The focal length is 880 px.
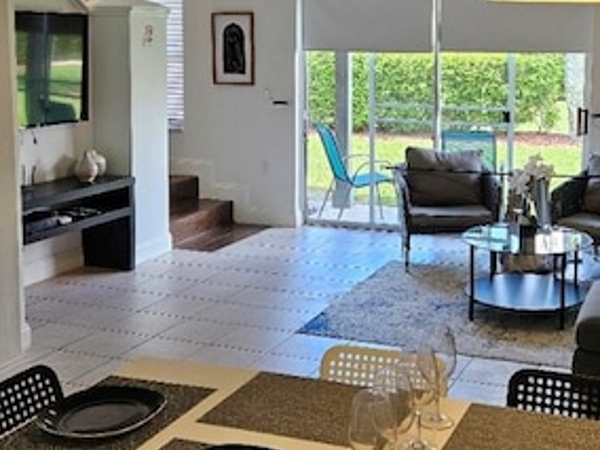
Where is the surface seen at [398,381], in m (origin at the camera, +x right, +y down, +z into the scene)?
(0.20, 0.31, 1.83)

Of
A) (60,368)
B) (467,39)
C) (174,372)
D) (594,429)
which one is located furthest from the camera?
(467,39)

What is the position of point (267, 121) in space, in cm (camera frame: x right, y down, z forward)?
(-28, -90, 763)

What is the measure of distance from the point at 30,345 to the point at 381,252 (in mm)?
2768

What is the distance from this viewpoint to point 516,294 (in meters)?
5.27

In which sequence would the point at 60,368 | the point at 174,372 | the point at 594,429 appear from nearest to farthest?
the point at 594,429, the point at 174,372, the point at 60,368

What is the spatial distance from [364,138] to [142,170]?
199 centimetres

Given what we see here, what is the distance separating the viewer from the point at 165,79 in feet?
21.7

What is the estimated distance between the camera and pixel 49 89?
19.3ft

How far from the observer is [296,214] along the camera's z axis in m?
7.73

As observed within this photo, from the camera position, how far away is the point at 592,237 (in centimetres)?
562

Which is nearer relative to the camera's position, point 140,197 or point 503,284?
point 503,284

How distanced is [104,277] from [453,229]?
7.98 feet

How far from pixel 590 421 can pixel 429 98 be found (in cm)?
526

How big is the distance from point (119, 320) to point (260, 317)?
825 mm

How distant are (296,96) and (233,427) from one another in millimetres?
5618

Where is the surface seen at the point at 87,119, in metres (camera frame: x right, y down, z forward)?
(-1.48, -0.76, 6.35)

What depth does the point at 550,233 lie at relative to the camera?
535 cm

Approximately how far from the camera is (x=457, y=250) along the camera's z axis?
22.1ft

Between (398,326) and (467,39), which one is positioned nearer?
(398,326)

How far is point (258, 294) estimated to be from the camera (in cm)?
584

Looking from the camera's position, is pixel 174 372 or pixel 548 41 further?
pixel 548 41

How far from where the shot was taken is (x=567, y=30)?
253 inches
